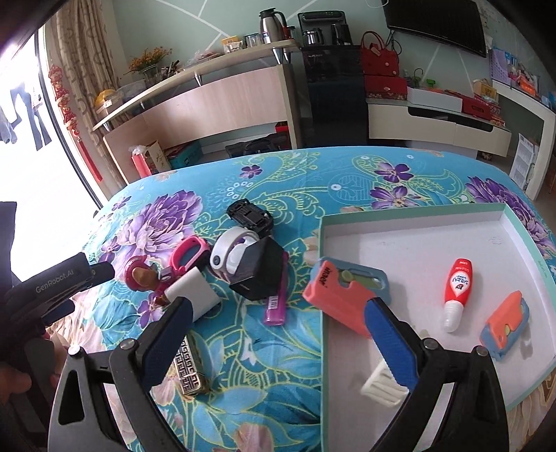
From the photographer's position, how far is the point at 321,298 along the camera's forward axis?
136 millimetres

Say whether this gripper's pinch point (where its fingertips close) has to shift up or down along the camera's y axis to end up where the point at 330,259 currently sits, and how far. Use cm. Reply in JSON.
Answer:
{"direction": "up", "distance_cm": 2.1}

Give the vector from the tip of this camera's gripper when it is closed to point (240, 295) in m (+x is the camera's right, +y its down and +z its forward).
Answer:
(-0.038, 0.021, 0.081)

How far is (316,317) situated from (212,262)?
0.369ft

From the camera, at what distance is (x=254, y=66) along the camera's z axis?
1.144m

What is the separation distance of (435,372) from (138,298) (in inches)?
11.45

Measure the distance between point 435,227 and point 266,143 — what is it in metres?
0.981

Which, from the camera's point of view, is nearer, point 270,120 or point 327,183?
point 327,183

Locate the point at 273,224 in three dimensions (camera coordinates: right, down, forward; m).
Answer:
(-0.004, -0.018, 0.252)

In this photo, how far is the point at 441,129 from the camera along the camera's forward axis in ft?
2.991

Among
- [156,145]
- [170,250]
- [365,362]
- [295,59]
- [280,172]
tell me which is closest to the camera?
[365,362]

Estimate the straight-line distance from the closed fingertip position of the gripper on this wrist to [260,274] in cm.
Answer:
5.1

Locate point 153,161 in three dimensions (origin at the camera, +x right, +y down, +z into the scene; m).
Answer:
(-0.843, -0.532, 1.211)

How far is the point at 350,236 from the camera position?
0.229 m

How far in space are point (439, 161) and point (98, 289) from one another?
630 mm

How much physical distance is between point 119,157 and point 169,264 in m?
1.426

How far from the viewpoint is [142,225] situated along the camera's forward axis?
0.336 meters

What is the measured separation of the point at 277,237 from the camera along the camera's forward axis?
0.842ft

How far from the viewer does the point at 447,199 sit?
9.19 inches

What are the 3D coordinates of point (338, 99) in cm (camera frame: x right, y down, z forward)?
(33.8, -77.0, 95.6)

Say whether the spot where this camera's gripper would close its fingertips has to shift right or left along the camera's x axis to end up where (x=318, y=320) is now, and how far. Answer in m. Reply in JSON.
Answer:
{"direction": "right", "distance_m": 0.035}

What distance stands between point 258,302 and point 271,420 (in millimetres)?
113

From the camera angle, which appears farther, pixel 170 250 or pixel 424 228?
pixel 170 250

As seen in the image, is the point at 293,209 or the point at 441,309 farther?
the point at 293,209

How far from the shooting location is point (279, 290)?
0.191m

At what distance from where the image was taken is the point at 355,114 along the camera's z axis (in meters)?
1.001

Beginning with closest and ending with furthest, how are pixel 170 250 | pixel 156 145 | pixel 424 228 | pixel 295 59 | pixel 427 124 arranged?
pixel 424 228 < pixel 170 250 < pixel 427 124 < pixel 295 59 < pixel 156 145
